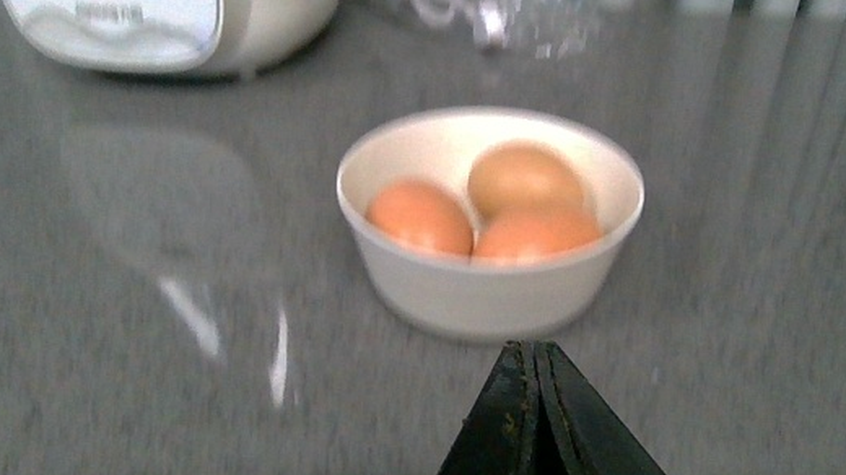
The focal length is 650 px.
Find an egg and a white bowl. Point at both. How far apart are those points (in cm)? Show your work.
Egg: at (417, 213), depth ~ 24.4 cm
White bowl: at (453, 296), depth ~ 22.5 cm
Offset across the image ~ 3.2 cm
Depth offset = 24.4 - 22.5 = 1.9 cm
Total distance = sqrt(offset across the image**2 + depth offset**2) = sqrt(3.2**2 + 1.9**2) = 3.7 cm
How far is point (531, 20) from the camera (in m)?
0.524
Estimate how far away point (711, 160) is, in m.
0.380
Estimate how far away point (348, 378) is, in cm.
22.8
